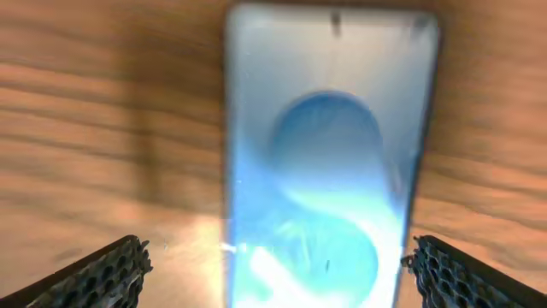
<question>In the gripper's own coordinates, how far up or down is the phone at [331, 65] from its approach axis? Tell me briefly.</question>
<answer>The gripper should go 2.2 inches up.</answer>
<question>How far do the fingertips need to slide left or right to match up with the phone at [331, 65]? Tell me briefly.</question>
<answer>Something like 0.9 inches right.</answer>
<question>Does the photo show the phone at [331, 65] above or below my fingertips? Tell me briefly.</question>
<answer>The phone at [331, 65] appears above the fingertips in the photo.</answer>
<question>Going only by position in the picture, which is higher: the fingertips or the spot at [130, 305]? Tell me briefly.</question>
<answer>In the picture, the fingertips appear higher than the spot at [130, 305].</answer>
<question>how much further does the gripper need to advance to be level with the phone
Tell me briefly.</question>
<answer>Around 1.6 inches forward.</answer>
